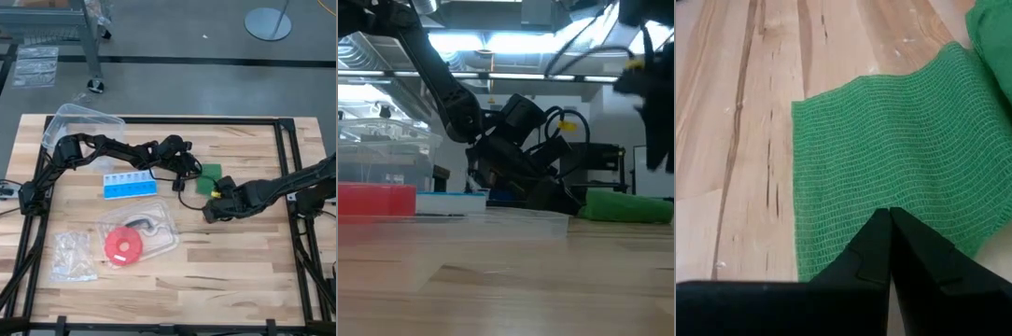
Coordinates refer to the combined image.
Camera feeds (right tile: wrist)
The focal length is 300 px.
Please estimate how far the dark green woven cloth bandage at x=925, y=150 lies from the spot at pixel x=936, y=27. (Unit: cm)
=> 9.6 cm
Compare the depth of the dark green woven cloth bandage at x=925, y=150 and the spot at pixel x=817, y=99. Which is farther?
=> The spot at pixel x=817, y=99
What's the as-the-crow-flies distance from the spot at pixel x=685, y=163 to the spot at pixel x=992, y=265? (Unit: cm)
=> 15.8 cm
